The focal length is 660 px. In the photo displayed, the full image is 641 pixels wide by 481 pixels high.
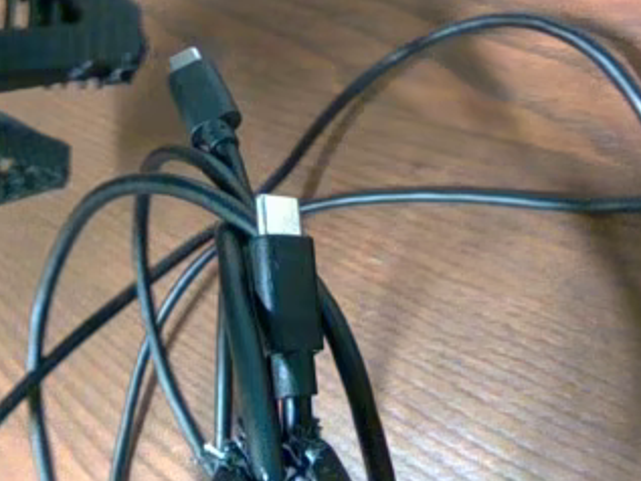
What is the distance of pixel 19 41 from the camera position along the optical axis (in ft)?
0.417

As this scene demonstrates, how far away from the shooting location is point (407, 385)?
20.0 cm

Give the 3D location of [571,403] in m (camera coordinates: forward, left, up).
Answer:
(0.179, -0.066, -0.044)

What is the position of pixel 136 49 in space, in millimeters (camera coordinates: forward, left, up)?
(144, 41, 42)

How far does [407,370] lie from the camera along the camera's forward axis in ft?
0.660

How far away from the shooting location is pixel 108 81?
0.145 meters

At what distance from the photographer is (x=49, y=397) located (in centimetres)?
26.4

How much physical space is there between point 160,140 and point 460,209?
5.35 inches

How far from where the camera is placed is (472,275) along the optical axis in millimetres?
202

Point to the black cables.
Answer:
(288, 281)

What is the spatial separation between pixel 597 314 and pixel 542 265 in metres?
0.020

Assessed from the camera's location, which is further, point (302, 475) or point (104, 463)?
point (104, 463)

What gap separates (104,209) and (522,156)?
0.174m

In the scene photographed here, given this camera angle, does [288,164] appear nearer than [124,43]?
No

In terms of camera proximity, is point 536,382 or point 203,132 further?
point 536,382

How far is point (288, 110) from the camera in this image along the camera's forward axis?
25.3cm

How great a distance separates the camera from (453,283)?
0.203m

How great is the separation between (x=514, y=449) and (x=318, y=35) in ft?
0.543
